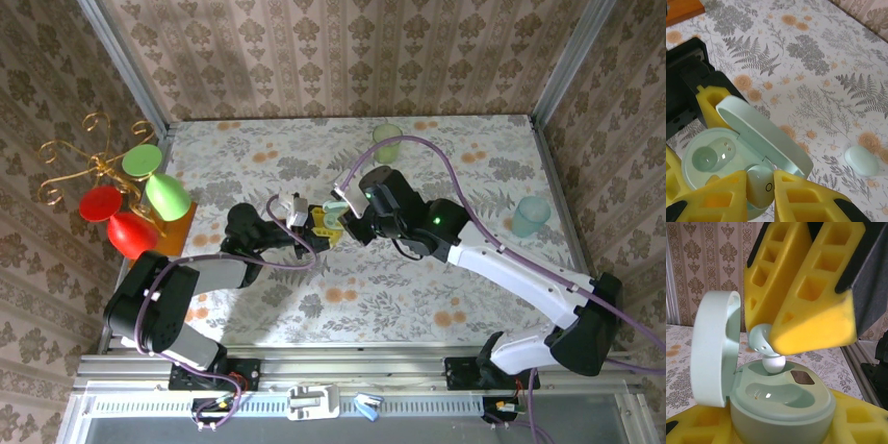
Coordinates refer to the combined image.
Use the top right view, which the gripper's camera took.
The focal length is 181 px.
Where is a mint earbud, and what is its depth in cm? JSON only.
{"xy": [760, 185], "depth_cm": 8.5}
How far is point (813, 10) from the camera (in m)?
0.52
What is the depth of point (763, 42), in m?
0.46
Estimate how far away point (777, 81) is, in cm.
41.0
